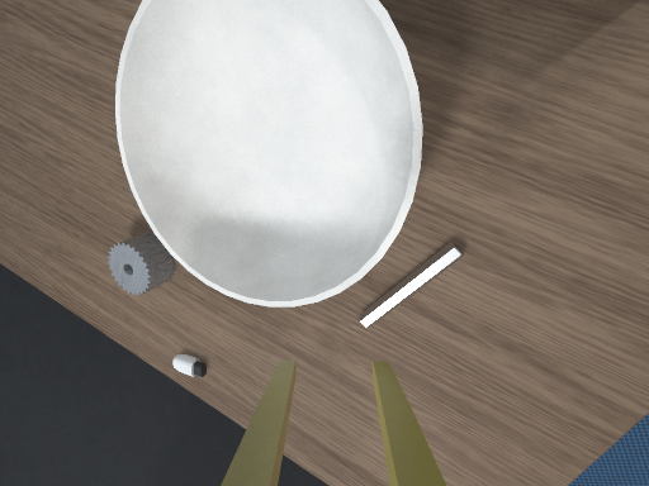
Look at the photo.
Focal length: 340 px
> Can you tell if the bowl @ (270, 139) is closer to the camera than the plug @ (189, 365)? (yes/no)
Yes
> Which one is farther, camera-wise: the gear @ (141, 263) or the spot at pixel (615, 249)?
The gear @ (141, 263)
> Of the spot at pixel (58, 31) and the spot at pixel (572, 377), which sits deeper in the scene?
The spot at pixel (58, 31)
